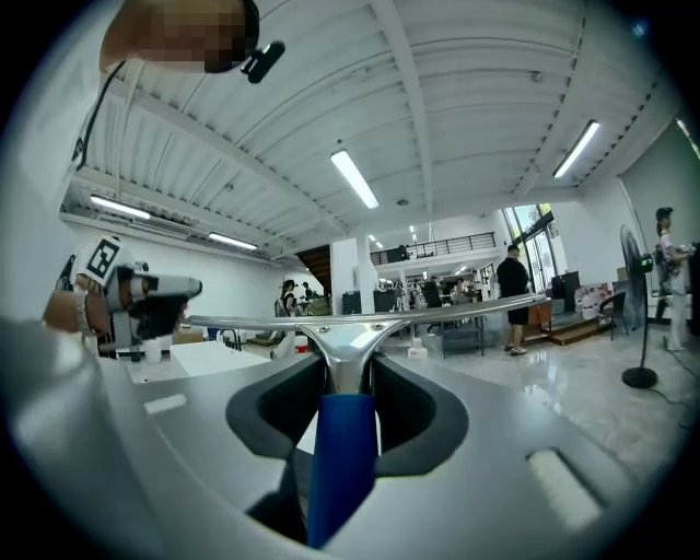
larger camera distance the spot at column 373, row 231 or the spot at column 238, row 251 ... the spot at column 238, row 251
the spot at column 236, row 206 depth (from camera) ... 8.5 feet
camera depth of the spot at column 441, row 201 ... 9.6 feet
straight-line distance the spot at column 278, row 207 to the spot at column 462, row 163 ... 10.4 feet
